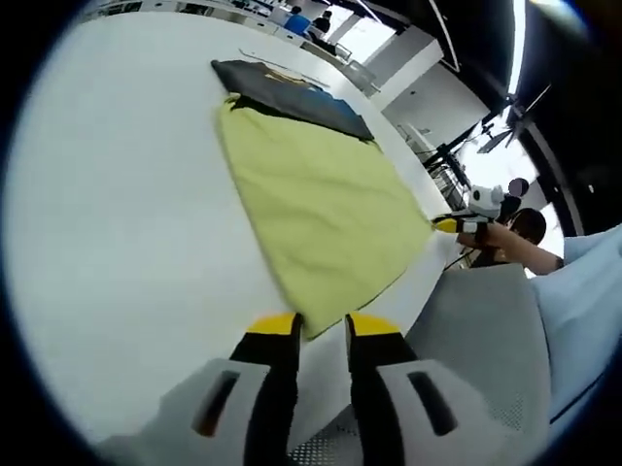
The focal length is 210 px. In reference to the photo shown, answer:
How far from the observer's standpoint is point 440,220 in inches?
14.43

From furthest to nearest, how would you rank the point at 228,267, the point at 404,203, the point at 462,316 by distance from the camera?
the point at 404,203
the point at 462,316
the point at 228,267

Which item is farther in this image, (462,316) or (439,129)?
(439,129)

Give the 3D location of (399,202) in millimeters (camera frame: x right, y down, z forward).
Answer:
(133, -42, 327)

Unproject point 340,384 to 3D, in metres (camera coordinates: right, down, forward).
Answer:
(0.014, 0.112, 0.113)

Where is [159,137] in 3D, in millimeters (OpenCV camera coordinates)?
(-130, -73, 114)

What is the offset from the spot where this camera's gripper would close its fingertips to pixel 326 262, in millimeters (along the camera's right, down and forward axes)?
(7, -23, 36)

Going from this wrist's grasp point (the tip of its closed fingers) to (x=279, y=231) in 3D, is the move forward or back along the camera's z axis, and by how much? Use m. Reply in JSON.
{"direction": "forward", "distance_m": 0.023}

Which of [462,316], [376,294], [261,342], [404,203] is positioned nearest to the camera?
[261,342]

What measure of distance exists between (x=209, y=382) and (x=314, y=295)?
0.099m

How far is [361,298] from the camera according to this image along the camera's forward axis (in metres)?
0.165

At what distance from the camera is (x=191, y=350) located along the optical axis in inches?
2.93

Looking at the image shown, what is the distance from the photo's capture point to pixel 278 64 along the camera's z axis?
372mm

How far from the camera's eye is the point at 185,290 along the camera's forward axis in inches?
3.48

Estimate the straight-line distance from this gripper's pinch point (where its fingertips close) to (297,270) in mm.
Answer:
29

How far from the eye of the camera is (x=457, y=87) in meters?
3.246

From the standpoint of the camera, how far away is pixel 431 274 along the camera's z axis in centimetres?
28.2

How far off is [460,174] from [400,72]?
3.872 meters

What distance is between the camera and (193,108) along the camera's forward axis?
0.151 metres

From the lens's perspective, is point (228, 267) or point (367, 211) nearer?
point (228, 267)

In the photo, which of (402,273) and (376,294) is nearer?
(376,294)

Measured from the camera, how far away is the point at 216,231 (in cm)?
11.7

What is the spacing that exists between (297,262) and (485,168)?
180.08 inches

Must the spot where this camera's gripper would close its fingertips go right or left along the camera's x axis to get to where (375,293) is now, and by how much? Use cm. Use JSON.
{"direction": "right", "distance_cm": 5.3}

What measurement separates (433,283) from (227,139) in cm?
32.8

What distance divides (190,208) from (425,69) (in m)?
5.229

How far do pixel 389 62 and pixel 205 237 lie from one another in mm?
4824
